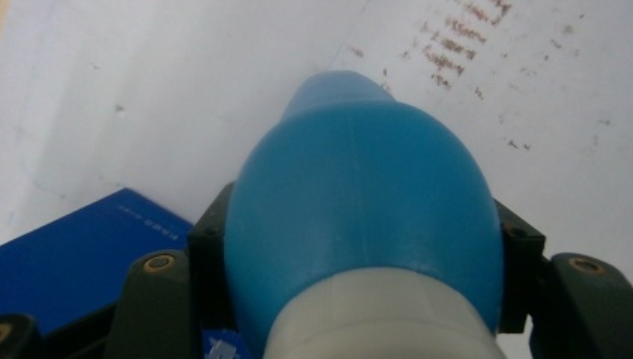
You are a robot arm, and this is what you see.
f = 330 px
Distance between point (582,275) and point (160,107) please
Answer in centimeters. Around 25.3 centimeters
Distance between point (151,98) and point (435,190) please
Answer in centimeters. Around 23.2 centimeters
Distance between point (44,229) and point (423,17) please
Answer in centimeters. Around 27.4 centimeters
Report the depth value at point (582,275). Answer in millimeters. Around 65 millimeters
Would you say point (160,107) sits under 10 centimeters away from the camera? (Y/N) N
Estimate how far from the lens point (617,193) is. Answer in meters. Around 0.242 meters
